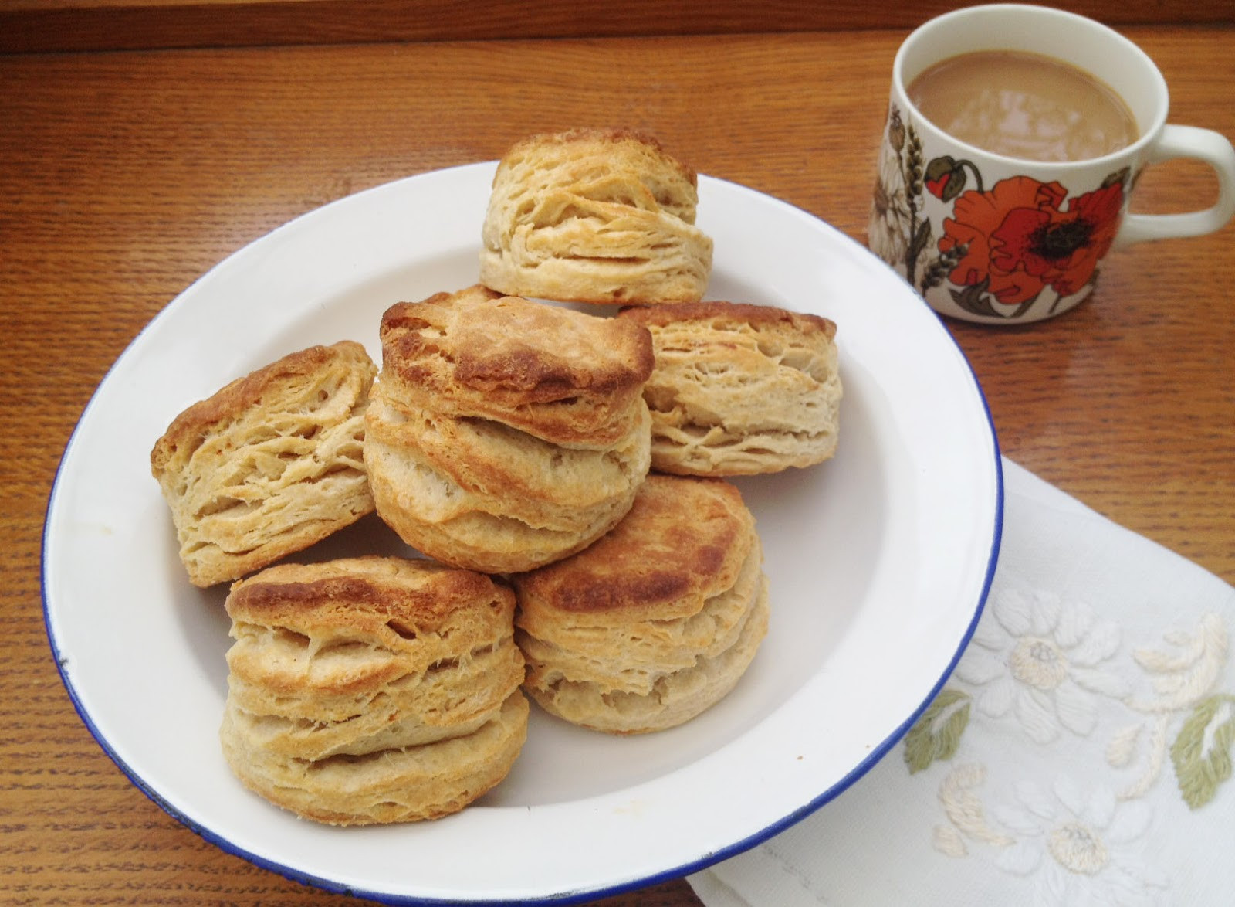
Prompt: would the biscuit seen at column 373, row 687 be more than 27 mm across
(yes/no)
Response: Yes.

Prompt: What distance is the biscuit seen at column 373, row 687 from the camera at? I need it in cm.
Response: Approx. 34.3 cm.

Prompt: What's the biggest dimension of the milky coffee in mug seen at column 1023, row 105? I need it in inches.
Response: Approx. 2.6 in.

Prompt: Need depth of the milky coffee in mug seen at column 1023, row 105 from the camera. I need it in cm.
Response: Approx. 46.3 cm.

